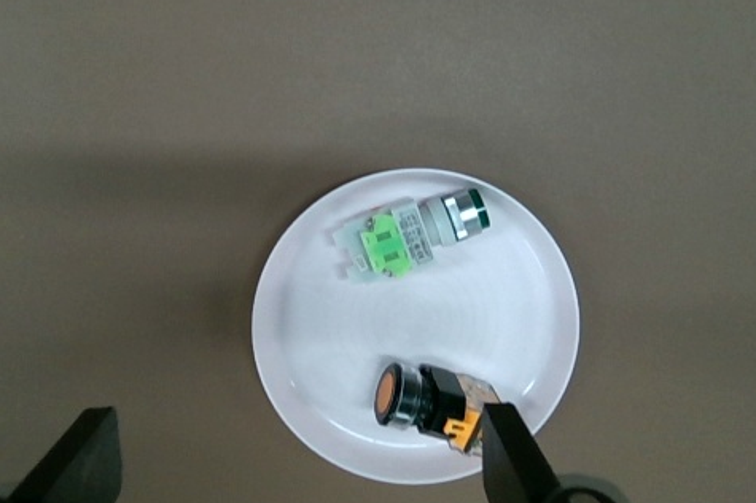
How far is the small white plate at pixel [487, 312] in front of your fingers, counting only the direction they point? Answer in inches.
8 inches.
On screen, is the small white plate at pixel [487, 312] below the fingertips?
No.
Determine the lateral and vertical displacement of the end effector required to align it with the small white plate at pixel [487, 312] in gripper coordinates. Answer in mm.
Right 98 millimetres, then down 34 millimetres.
